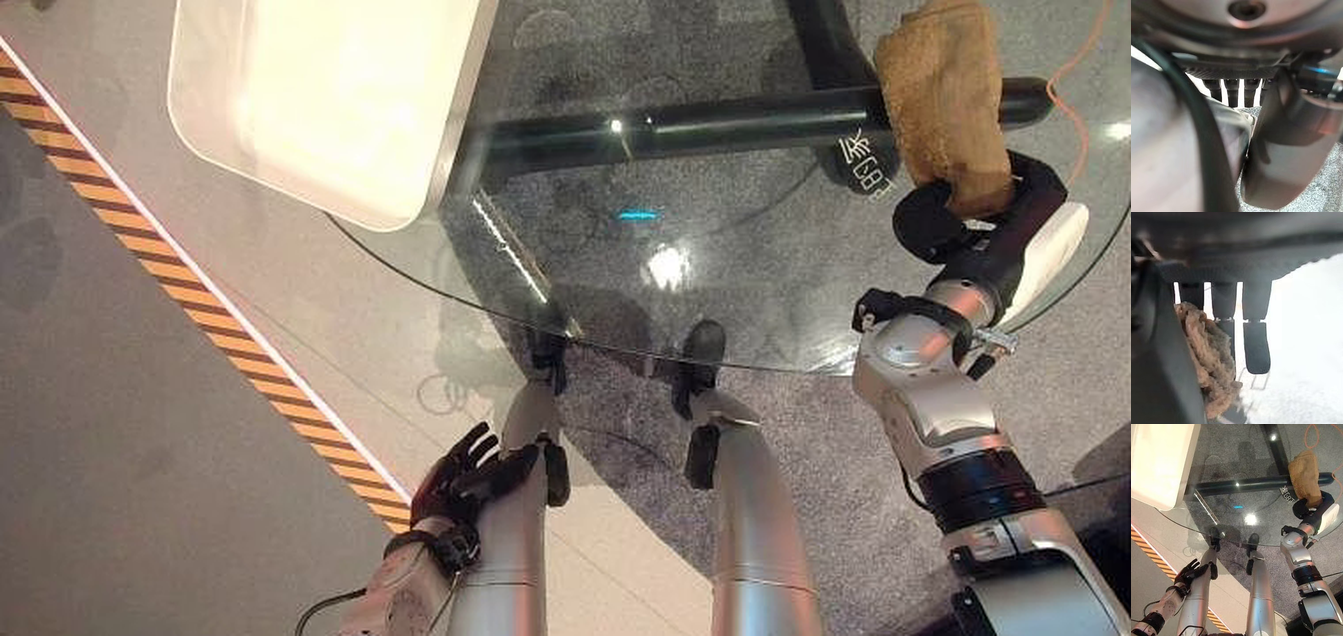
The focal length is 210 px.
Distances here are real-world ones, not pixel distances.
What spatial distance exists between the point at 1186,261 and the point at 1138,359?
0.032 m

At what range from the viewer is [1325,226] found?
0.058 metres

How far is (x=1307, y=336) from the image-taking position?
0.664m

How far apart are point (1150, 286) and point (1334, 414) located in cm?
47.6

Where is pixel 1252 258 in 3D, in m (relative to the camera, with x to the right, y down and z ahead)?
(0.004, -0.017, 0.065)

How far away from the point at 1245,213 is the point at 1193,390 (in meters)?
0.061

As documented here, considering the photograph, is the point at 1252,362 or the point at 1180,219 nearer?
the point at 1180,219

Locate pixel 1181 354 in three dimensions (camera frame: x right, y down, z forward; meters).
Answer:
(-0.019, 0.013, 0.070)

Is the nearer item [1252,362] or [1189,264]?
[1189,264]

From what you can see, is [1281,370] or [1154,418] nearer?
[1154,418]

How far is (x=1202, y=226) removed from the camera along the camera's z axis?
0.168ft

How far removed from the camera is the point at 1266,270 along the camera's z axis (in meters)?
0.077

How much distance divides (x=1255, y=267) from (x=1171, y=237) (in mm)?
31

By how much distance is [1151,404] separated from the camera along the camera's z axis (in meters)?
0.065

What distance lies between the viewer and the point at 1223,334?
0.121 metres

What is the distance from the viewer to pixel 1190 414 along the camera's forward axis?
76mm

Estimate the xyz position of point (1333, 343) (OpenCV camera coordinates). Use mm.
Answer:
(250, 70, 596)

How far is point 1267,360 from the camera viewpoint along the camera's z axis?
5.33 inches

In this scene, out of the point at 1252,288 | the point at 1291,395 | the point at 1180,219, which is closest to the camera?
the point at 1180,219

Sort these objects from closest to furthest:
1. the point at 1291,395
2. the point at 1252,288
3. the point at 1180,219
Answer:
the point at 1180,219 → the point at 1252,288 → the point at 1291,395

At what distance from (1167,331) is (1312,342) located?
618 millimetres

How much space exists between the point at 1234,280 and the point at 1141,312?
0.042 metres

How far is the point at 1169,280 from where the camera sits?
7.9 cm
